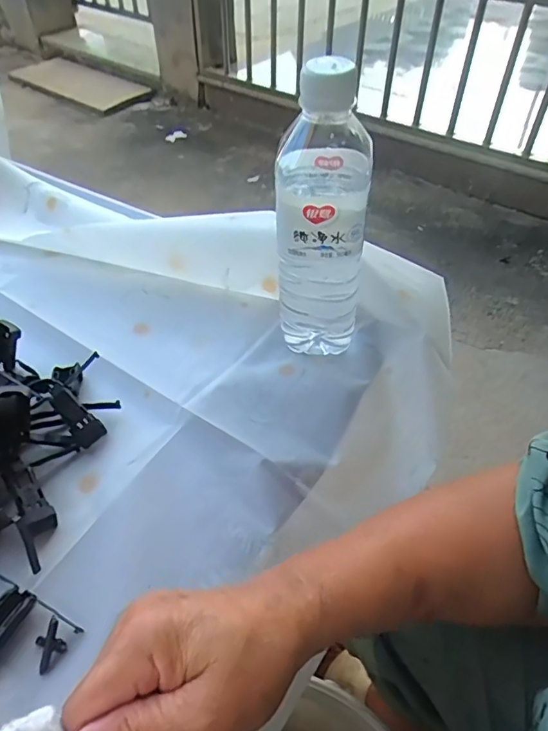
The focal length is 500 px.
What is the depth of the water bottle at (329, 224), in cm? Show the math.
Opposite edges: (335, 55), (303, 353)
Actual size ~ 21.1 cm
Size in pixels = sqrt((335 - 303)**2 + (353 - 55)**2) = 300 px
Distance from the camera = focal length * actual size / size in pixels = 500 * 21.1 / 300 = 35.2 cm
